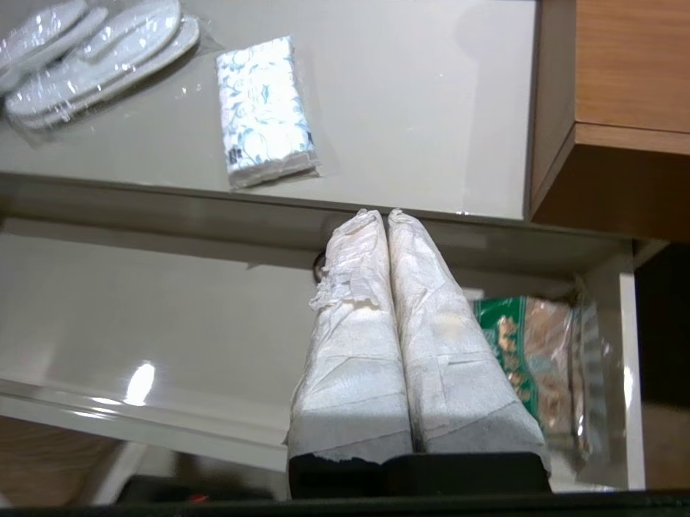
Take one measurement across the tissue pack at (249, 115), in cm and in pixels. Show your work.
Real size ≈ 9.8 cm
Edge pixels: (220, 122), (302, 104)
Size in the image = √((302 - 220)² + (122 - 104)²) = 84 px
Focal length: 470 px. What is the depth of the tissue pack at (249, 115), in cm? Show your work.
Depth = focal length · real size / size in the image = 470 · 9.8 / 84 = 54.8 cm
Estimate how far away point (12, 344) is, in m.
0.737
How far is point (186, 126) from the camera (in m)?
0.588
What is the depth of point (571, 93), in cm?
38.2
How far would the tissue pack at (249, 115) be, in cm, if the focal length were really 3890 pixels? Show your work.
Depth = focal length · real size / size in the image = 3890 · 9.8 / 84 = 453.8 cm
